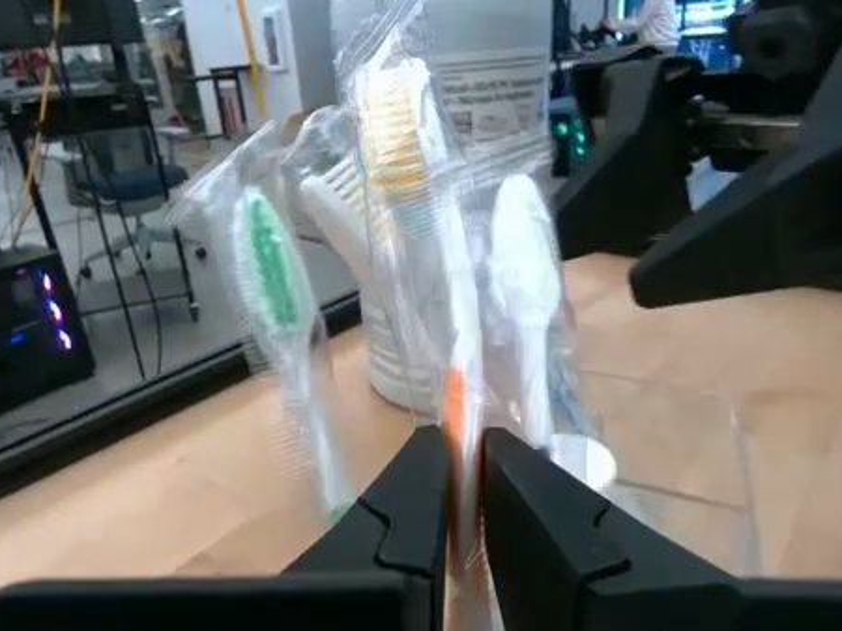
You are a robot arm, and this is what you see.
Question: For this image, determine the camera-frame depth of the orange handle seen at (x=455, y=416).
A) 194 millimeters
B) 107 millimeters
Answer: B

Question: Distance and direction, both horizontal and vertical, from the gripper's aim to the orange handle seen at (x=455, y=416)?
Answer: 1 millimeter to the left, then 7 millimeters up

